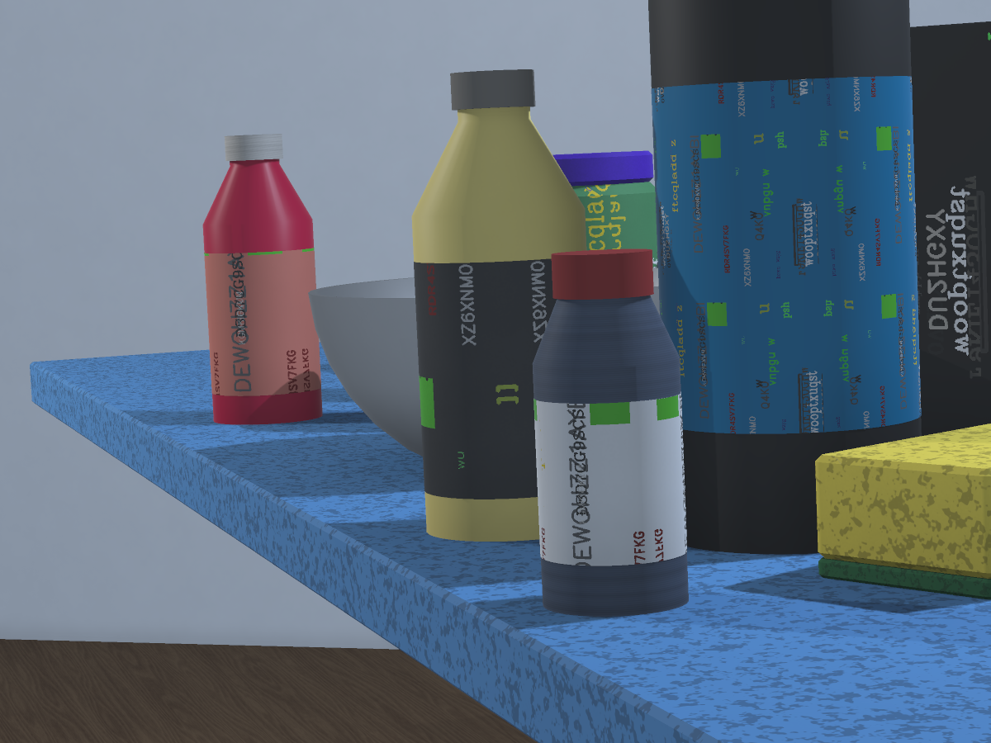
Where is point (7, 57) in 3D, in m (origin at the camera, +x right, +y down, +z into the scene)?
(-0.878, -0.565, 4.345)

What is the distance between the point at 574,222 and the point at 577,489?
17.1 centimetres

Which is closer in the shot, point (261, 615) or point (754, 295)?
point (754, 295)

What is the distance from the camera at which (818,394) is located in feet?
2.592

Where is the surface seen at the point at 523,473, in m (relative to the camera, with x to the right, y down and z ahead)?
(0.010, 0.036, 0.845)

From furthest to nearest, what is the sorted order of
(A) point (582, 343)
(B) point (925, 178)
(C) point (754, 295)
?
1. (B) point (925, 178)
2. (C) point (754, 295)
3. (A) point (582, 343)

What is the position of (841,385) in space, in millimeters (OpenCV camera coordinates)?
(113, 4, 791)

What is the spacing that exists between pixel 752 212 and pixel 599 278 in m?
0.103

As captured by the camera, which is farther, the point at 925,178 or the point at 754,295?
the point at 925,178

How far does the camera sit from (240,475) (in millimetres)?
1052

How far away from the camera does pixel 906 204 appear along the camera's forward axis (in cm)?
80.6

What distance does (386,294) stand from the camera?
1.125 m

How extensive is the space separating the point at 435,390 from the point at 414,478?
0.170 m

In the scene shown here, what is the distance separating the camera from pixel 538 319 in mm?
842

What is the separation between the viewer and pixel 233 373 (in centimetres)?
125.0

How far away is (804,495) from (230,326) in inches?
20.37

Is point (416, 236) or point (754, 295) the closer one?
point (754, 295)

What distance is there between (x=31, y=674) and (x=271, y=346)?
3.026m

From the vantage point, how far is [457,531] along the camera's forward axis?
853 mm

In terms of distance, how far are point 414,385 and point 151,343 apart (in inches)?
132.60

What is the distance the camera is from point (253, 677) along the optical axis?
13.278ft

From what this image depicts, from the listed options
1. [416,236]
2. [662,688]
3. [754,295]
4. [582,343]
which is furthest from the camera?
[416,236]

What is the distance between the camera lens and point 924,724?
1.842 ft
